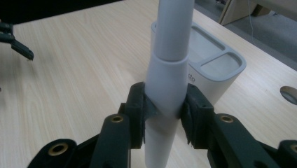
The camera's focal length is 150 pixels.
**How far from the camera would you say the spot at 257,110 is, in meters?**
Roughly 0.294 m

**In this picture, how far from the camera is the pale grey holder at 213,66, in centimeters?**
Roughly 21.3 cm

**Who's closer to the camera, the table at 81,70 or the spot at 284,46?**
The table at 81,70

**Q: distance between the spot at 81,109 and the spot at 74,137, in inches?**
Roughly 2.0 in

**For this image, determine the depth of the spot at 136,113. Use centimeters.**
Roughly 7.3 cm

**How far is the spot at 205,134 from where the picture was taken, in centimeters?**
Roughly 7.6 cm

